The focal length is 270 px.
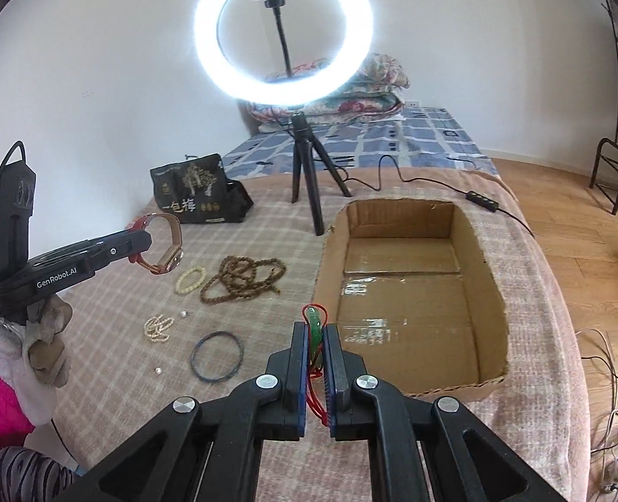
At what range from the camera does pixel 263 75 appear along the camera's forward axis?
1.306 meters

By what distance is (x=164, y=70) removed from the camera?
0.683 meters

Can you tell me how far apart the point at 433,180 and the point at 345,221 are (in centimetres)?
27.2

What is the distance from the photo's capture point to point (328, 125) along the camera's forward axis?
1123 millimetres

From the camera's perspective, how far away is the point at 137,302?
1.278 feet

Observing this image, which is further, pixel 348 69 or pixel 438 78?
pixel 438 78

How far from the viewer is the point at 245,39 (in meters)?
1.081

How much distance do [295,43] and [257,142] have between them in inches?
31.60

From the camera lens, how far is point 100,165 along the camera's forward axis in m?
0.550

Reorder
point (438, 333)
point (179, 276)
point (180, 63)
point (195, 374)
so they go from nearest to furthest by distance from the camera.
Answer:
point (438, 333) < point (195, 374) < point (179, 276) < point (180, 63)

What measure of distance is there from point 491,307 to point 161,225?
2.257 ft

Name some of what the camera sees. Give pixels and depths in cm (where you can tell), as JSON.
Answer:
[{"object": "brown bead necklace", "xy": [243, 279]}, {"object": "dark thin bangle", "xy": [217, 356]}, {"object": "cream bead bracelet", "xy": [189, 279]}, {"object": "black tripod", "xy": [311, 181], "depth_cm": 43.3}, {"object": "small pearl chain", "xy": [158, 327]}, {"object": "black snack bag", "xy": [197, 195], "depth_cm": 52.2}]

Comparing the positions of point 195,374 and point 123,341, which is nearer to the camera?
point 195,374

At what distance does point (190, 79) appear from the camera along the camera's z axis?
818 millimetres

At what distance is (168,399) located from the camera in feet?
0.804

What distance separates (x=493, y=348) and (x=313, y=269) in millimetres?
254

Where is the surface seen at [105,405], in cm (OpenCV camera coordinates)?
(-28.1, 20.9, 23.8)

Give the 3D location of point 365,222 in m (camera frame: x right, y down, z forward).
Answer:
(0.083, -0.043, 0.385)
